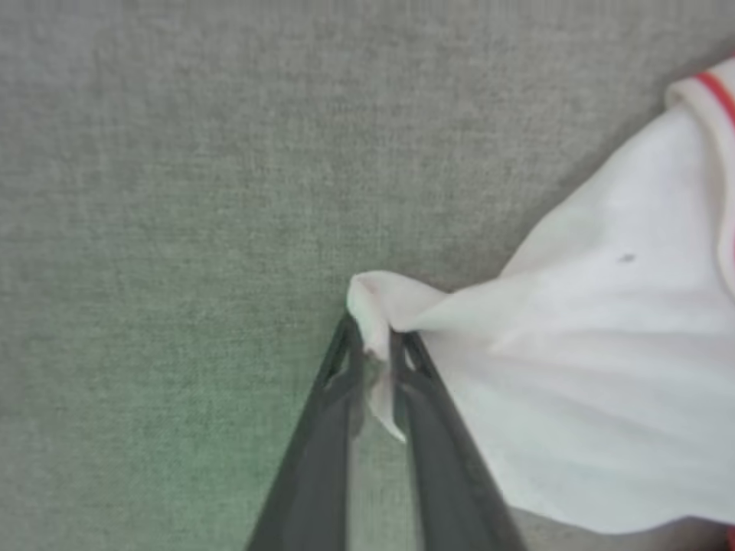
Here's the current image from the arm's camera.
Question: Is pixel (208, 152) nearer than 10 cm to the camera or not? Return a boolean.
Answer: true

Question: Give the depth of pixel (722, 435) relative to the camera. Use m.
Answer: 0.106 m

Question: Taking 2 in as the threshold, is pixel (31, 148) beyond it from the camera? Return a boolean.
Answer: true

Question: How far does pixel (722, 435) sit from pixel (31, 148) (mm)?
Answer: 200 mm

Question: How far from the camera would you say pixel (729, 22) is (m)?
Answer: 0.082 m

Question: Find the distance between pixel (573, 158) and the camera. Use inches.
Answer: 3.5 in

